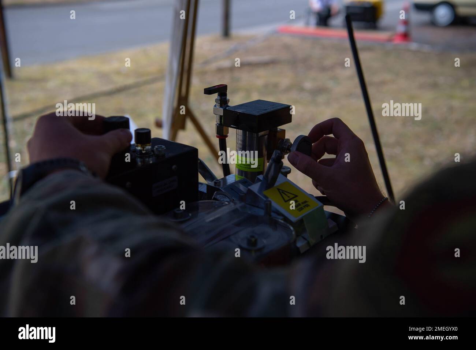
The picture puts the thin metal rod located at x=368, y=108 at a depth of 2.81 metres.
